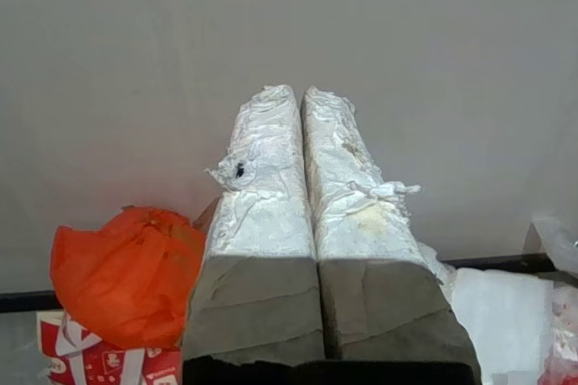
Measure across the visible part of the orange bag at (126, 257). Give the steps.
Physical size ~ 18.8 cm
Edge pixels: (108, 342), (137, 207)
Size in pixels = sqrt((137 - 108)**2 + (342 - 207)**2) = 138 px
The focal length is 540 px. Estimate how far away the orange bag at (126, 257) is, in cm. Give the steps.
Depth = focal length * physical size / size in pixels = 540 * 18.8 / 138 = 73.6 cm
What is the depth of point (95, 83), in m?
0.682
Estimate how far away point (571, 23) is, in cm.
65.1
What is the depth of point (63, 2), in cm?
60.9
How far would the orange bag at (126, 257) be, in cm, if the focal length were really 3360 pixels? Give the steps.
Depth = focal length * physical size / size in pixels = 3360 * 18.8 / 138 = 457.7 cm
